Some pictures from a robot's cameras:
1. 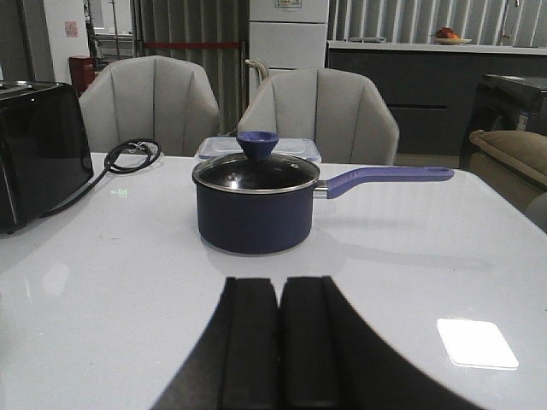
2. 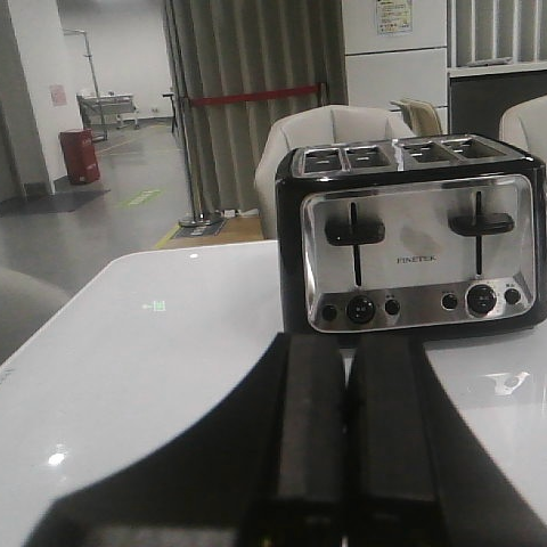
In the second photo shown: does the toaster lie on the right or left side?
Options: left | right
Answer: right
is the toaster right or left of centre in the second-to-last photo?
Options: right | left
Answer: left
